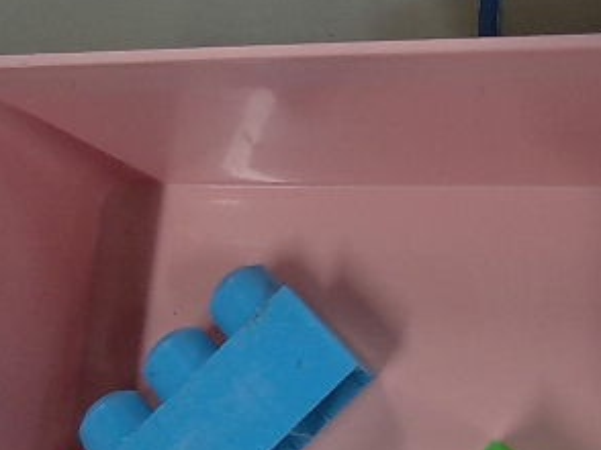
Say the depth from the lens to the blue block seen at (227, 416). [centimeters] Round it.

31 centimeters

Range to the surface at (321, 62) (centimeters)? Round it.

27 centimeters

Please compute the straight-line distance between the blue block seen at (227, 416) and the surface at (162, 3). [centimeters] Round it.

19 centimeters

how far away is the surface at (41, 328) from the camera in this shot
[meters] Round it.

0.35 meters

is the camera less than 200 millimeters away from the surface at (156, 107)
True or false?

False

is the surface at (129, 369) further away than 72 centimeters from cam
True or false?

False

